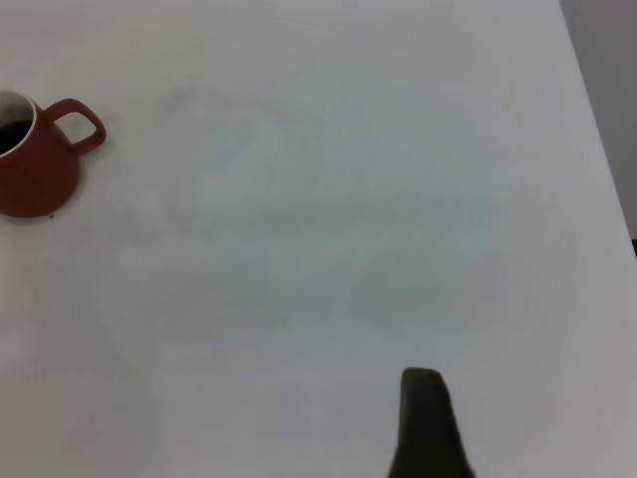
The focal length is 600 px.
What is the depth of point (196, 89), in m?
0.645
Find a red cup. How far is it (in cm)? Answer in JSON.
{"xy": [38, 156], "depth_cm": 52.5}
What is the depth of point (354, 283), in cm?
52.9
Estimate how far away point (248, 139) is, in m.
0.610
